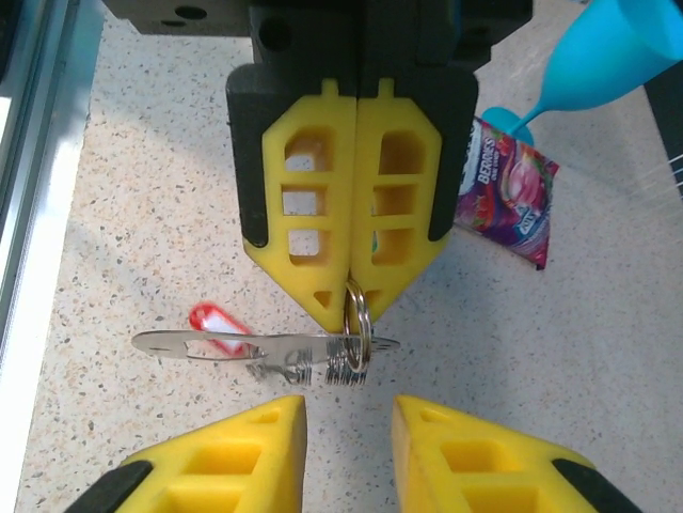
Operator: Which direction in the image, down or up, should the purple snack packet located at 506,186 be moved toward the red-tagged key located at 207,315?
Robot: Down.
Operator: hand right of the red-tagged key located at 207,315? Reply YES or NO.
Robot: YES.
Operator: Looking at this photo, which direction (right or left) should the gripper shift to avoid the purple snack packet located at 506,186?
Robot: Left.
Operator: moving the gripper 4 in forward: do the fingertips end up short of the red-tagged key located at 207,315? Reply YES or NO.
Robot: YES.
